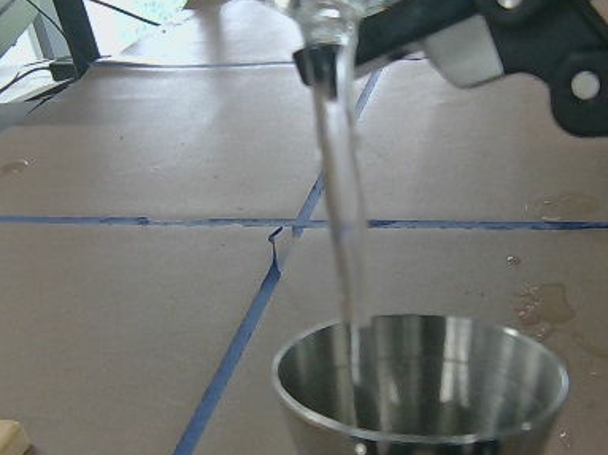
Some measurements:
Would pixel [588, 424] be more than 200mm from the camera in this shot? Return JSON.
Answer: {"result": true}
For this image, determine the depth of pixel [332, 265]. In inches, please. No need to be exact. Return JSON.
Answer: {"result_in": 20}
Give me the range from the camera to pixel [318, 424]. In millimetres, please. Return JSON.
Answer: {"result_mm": 173}
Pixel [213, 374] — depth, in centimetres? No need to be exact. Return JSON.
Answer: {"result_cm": 44}
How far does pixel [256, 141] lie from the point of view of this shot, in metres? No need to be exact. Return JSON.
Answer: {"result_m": 0.73}
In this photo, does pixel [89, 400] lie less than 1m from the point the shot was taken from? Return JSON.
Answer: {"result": true}
